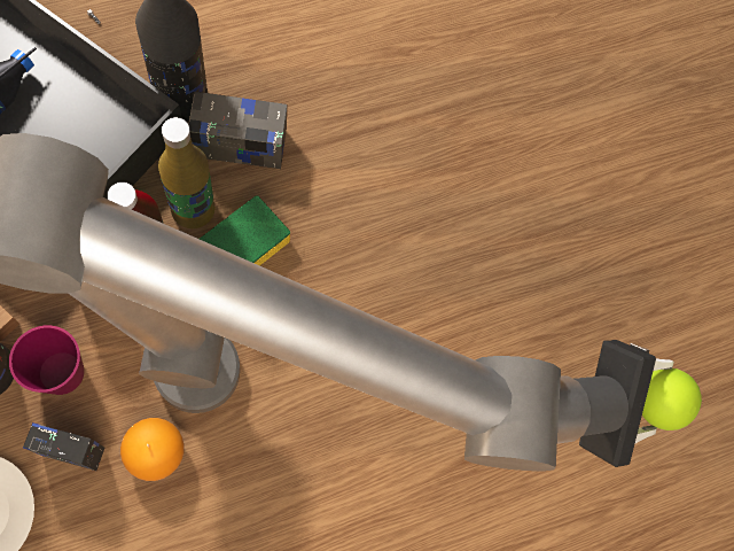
the sponge at (250, 232) distance to camera: 112.4 cm
the bottle at (186, 177) depth (from camera): 101.1 cm
distance camera to the point at (208, 141): 113.6 cm
